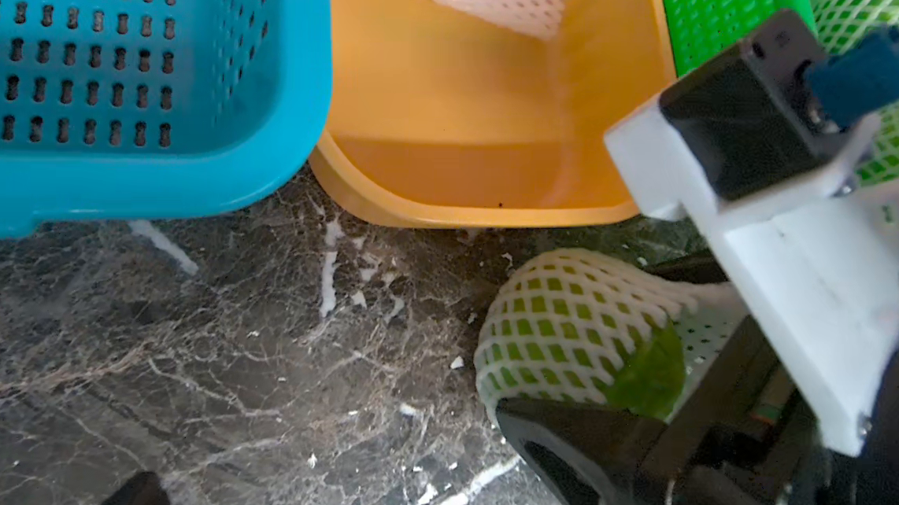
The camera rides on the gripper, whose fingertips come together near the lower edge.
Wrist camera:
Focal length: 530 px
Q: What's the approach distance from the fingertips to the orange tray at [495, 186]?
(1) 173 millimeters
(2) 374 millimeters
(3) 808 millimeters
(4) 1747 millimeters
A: 1
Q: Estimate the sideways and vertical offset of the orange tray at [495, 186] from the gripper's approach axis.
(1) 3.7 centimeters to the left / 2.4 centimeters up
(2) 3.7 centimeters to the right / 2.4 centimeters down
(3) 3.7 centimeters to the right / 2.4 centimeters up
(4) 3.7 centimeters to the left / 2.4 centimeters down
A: 2
